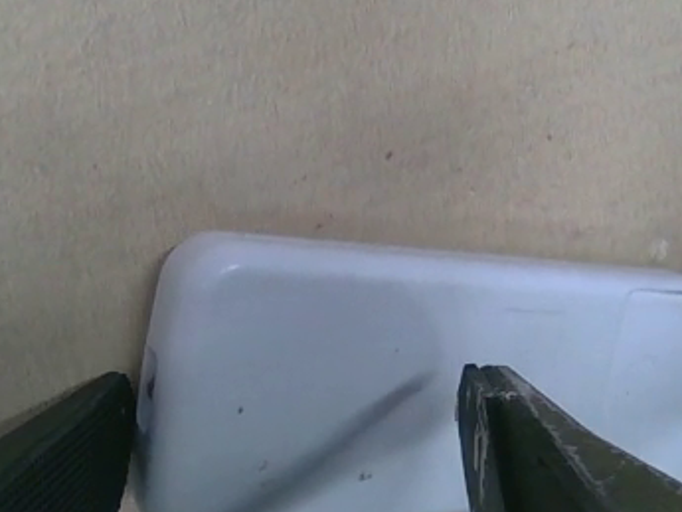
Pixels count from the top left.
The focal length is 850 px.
Query: Estimate the distance between the camera and pixel column 514, row 32. I need it in meters. A rough figure will do. Return JSON.
Result: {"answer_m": 0.17}
Query: Does the gap between the lens and pixel column 198, row 273 exceed 0.07 metres? Return JSON.
Result: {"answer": true}
Query: Check whether the distance from the camera to pixel column 4, row 509 exceeds 0.13 metres. Return JSON.
Result: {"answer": false}
Query: Please estimate how far pixel column 514, row 32 lies from pixel column 198, row 273. I need it in meters. A rough figure will do. Return JSON.
Result: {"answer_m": 0.08}
Query: What depth does the camera see pixel column 145, row 129 at in meters? A rough figure will do. Return JSON.
Result: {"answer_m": 0.14}
Query: From the camera's viewpoint, is pixel column 400, row 313 closer in than pixel column 499, row 420? Return JSON.
Result: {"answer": false}
